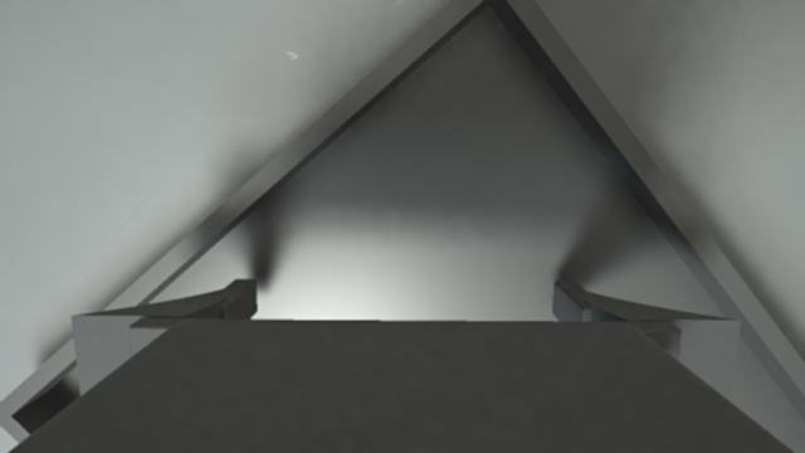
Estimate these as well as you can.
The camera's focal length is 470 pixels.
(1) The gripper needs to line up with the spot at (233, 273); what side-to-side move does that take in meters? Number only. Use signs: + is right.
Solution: -0.065
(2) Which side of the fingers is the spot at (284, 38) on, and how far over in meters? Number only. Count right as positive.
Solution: -0.042
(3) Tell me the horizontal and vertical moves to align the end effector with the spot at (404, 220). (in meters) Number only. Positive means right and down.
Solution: (0.000, -0.027)
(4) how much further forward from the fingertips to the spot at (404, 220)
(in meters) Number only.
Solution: 0.005
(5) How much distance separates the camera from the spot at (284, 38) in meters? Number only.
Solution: 0.162
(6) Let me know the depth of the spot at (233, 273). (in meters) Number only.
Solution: 0.176
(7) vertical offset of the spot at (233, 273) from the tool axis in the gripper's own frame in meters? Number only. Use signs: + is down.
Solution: -0.006
